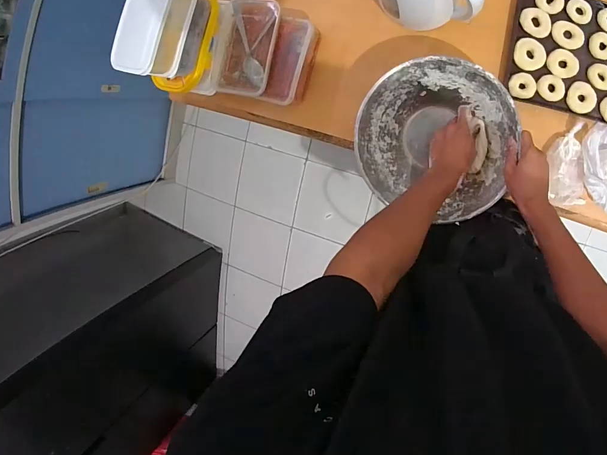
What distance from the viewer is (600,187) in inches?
19.20

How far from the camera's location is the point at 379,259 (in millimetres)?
403

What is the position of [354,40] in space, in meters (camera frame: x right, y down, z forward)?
(0.080, -0.355, 0.639)

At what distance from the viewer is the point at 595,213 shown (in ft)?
1.738

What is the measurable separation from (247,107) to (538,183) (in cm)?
56.6

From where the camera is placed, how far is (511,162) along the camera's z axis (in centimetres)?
48.8

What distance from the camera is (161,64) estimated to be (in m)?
0.536

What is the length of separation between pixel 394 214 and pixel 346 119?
0.309 m

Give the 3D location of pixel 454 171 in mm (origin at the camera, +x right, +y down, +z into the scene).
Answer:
(223, -83, 515)

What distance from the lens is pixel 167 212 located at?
1798mm

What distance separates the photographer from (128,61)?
0.496 m

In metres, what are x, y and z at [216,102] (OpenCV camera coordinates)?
(-0.196, -0.254, 0.742)

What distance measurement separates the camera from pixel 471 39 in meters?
0.543

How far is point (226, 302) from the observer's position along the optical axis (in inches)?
72.40
